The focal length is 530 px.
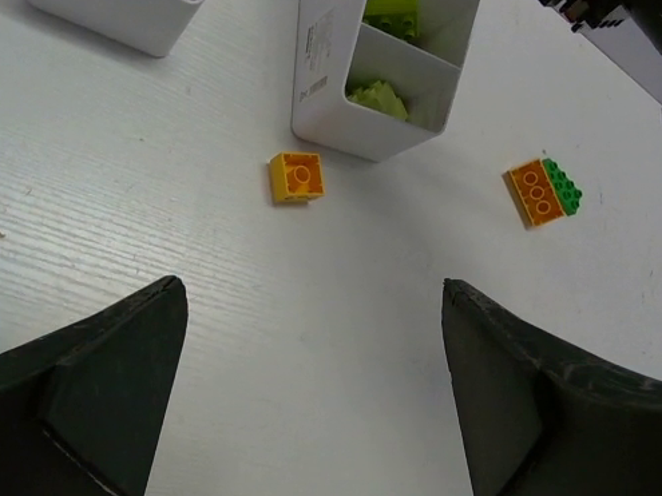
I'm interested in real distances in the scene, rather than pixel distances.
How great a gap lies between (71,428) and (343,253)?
32.8 cm

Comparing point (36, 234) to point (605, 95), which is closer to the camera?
point (36, 234)

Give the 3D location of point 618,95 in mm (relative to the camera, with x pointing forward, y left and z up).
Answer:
(712, -397, 211)

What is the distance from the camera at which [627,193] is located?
2.214 feet

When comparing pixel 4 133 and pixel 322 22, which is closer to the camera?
pixel 4 133

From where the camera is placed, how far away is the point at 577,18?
10.41 inches

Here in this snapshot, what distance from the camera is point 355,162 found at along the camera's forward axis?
17.07 inches

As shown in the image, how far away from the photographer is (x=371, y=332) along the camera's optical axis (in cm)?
41.0

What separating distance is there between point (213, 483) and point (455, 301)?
25.5 cm

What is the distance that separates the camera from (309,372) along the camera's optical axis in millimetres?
375

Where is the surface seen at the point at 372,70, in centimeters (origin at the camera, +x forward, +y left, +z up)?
(38.9, -3.1, 13.3)

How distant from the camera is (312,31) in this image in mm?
398

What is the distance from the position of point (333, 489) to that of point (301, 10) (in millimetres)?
369

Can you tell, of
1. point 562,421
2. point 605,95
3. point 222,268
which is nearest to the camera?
point 562,421

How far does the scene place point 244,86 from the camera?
38.8 cm

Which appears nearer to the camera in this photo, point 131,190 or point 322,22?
point 131,190

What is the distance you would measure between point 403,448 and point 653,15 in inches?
12.82

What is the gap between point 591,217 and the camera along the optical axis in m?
0.614

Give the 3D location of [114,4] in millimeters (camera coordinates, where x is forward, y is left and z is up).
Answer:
(305, 129, 145)

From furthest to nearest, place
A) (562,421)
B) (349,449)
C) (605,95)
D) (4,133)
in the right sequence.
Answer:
(605,95)
(349,449)
(4,133)
(562,421)

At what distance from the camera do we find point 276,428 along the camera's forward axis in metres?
0.353

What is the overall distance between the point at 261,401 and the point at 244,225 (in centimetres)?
12.0

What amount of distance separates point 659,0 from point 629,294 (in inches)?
18.41
